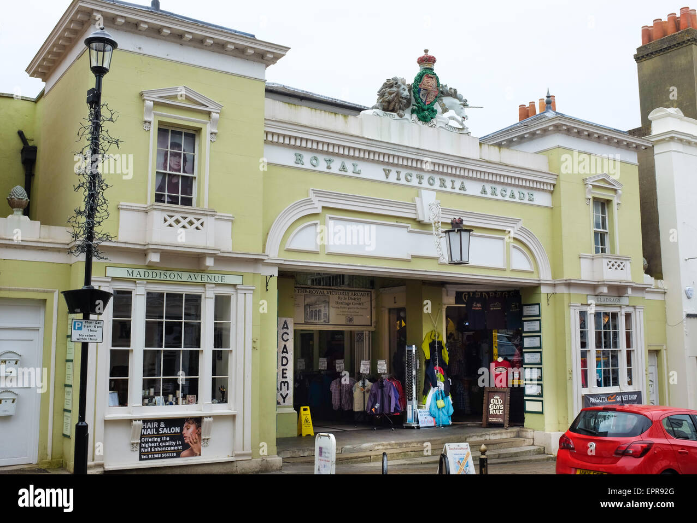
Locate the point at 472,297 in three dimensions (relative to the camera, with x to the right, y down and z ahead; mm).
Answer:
(3236, 948, 17746)

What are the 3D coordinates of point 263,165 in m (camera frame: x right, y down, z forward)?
(-1.57, -1.78, 12.64)

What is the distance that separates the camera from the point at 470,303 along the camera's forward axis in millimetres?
17730

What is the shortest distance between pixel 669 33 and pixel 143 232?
18.1 m

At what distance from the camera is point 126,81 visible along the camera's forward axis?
1144 centimetres

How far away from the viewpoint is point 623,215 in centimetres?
1809

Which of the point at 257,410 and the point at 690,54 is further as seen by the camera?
the point at 690,54

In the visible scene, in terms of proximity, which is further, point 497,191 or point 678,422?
point 497,191

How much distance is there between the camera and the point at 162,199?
38.8 ft

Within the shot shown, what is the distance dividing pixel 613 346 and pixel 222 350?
1055 centimetres

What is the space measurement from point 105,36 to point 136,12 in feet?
8.65

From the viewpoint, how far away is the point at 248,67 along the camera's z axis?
41.5 feet

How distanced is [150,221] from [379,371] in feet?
24.5

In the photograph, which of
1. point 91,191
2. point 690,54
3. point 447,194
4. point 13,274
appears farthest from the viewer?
point 690,54

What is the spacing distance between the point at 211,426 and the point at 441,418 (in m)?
7.27

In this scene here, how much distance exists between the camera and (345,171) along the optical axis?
1395cm

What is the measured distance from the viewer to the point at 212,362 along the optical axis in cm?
1187

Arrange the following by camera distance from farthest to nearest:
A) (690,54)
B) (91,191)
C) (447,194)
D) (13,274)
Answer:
(690,54) > (447,194) > (13,274) > (91,191)

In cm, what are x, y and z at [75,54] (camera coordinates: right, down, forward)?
(-490, -372, 1221)

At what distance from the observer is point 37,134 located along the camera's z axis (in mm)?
14702

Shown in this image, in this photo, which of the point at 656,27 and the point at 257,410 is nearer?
the point at 257,410

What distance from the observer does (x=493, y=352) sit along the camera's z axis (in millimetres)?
18530

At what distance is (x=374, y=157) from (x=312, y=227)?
2.12 m
